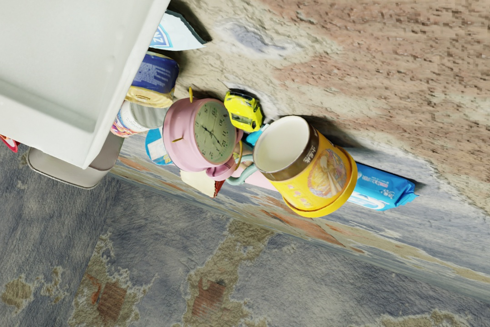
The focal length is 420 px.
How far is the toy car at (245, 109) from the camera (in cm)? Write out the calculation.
Edges: (245, 94), (245, 132)
True size parallel to the image plane ≈ 5.5 cm
Size in the image = 132 − 94 = 38 px
Distance = focal length × true size ÷ size in the image = 420 × 5.5 ÷ 38 = 60.8 cm
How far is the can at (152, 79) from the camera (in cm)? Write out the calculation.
Edges: (162, 54), (145, 106)
True size parallel to the image plane ≈ 7.3 cm
Size in the image = √((162 − 145)² + (106 − 54)²) = 55 px
Distance = focal length × true size ÷ size in the image = 420 × 7.3 ÷ 55 = 55.7 cm
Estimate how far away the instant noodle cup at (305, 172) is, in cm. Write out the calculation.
Edges: (266, 127), (343, 204)
True size parallel to the image plane ≈ 15.6 cm
Size in the image = √((343 − 266)² + (204 − 127)²) = 109 px
Distance = focal length × true size ÷ size in the image = 420 × 15.6 ÷ 109 = 60.1 cm
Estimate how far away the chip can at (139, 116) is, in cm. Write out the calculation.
Edges: (110, 131), (168, 107)
True size parallel to the image plane ≈ 11.7 cm
Size in the image = √((168 − 110)² + (131 − 107)²) = 63 px
Distance = focal length × true size ÷ size in the image = 420 × 11.7 ÷ 63 = 78.0 cm
